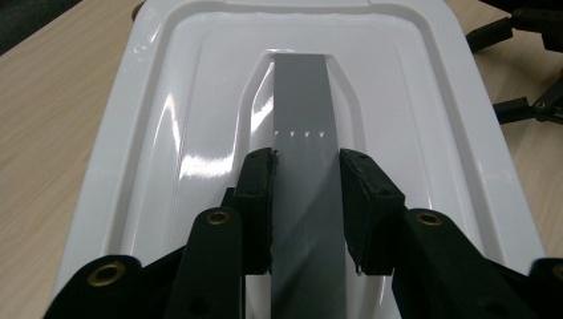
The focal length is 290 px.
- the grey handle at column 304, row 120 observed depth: 10.7 cm
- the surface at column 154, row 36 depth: 13.7 cm
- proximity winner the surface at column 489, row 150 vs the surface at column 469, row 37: the surface at column 489, row 150
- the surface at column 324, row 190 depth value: 9.6 cm
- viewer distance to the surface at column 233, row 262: 5.6 cm
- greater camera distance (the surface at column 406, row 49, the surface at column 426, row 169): the surface at column 406, row 49
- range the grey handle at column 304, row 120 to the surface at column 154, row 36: 8.7 cm
